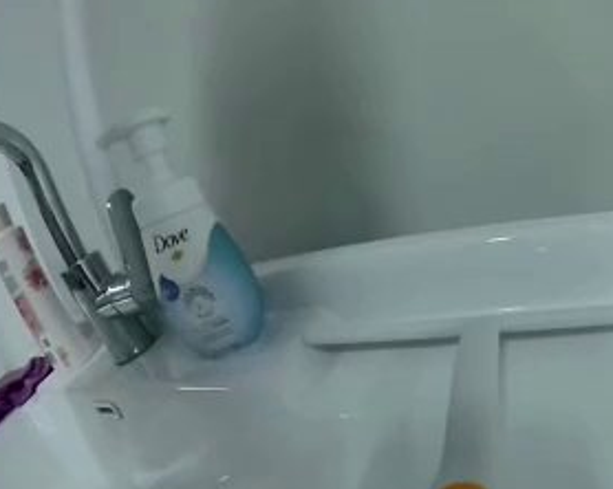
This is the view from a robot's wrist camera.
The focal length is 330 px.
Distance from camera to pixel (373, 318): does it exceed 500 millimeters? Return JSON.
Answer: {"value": false}
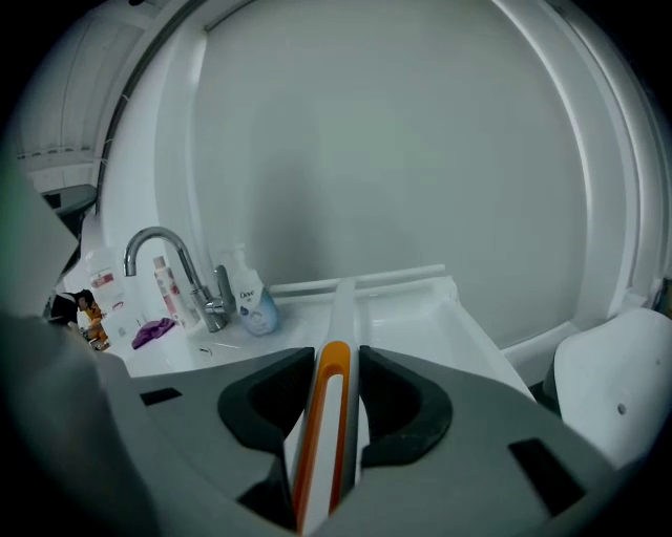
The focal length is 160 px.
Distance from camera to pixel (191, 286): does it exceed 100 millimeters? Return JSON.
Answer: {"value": true}
